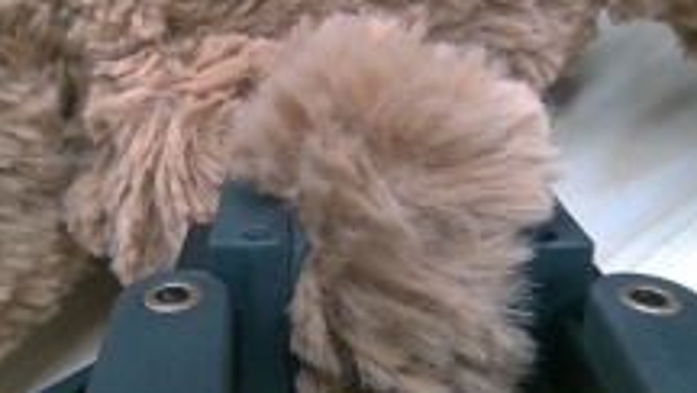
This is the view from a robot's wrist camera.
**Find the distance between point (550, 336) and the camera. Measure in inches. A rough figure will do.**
3 inches

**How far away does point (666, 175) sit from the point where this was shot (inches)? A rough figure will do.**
7 inches

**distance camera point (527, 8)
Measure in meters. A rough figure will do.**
0.15 meters

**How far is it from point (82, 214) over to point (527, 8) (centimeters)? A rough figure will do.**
10 centimeters

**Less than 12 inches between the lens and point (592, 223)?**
yes

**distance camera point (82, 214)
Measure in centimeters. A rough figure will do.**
11 centimeters

